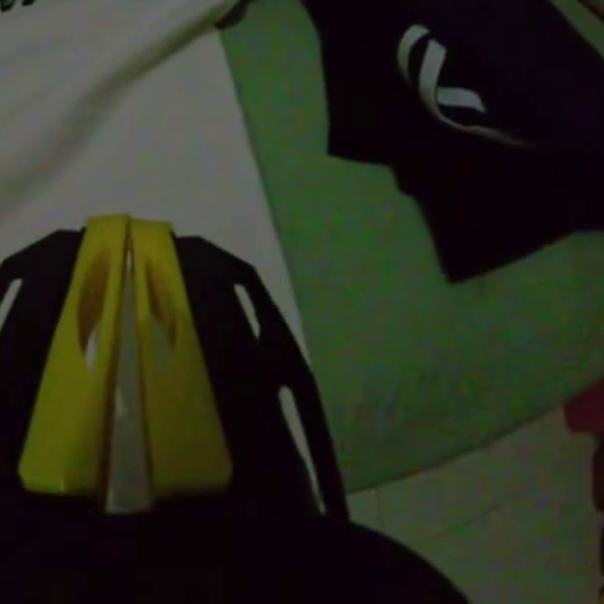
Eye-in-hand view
Of the point at [3, 190] and the point at [269, 75], is the latter farther from the camera? True or false?
Answer:
true
Length of the straight line joining the point at [3, 190] and the point at [407, 105]? Reply in plain English.
Answer:
About 30.4 cm apart.
At what distance from the camera does the point at [407, 105] appear? Reply in plain English.
Answer:
I'd estimate 30.4 cm.
